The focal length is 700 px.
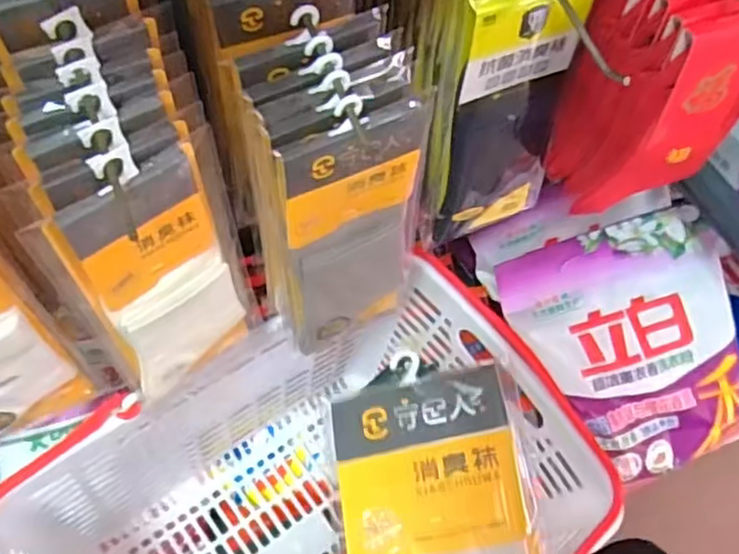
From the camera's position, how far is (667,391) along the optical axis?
31.27 inches

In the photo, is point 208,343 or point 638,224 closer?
point 208,343

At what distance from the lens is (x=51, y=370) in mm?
468

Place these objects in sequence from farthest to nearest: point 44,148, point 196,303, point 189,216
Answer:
point 196,303, point 189,216, point 44,148

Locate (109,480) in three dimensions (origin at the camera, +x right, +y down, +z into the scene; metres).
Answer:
(-0.262, 0.205, 0.700)

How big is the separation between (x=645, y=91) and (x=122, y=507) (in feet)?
1.98

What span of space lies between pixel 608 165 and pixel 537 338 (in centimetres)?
29.4

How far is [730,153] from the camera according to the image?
672 mm

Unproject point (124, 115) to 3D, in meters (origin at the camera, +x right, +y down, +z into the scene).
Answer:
(-0.129, -0.085, 0.367)

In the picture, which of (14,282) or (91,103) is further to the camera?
(14,282)

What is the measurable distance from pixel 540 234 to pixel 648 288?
0.14 m

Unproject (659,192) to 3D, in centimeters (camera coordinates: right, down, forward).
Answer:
(34.7, -10.1, 84.6)

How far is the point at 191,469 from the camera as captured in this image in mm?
734

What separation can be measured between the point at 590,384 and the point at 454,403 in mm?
472

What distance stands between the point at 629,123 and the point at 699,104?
0.150ft

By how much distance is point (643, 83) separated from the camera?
0.47 meters

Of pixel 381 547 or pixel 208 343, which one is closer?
pixel 381 547

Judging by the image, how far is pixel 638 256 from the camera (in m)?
0.81

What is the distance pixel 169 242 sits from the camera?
0.41 meters

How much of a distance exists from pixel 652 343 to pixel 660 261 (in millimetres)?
94

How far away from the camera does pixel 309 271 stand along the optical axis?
472 millimetres

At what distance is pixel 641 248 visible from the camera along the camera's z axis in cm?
80.8

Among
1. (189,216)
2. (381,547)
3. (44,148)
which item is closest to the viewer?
(381,547)
